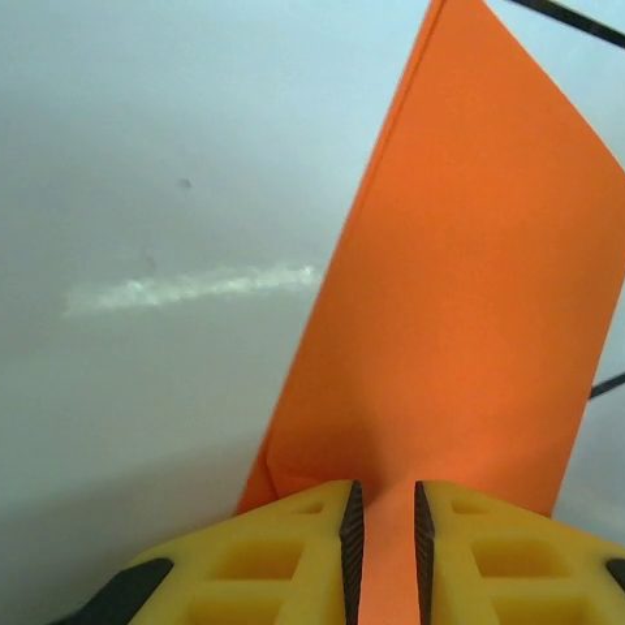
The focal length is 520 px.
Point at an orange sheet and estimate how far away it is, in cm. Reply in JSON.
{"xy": [444, 365], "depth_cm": 10.9}
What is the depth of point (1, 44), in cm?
5.6
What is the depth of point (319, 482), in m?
0.09
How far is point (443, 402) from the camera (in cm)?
11.0
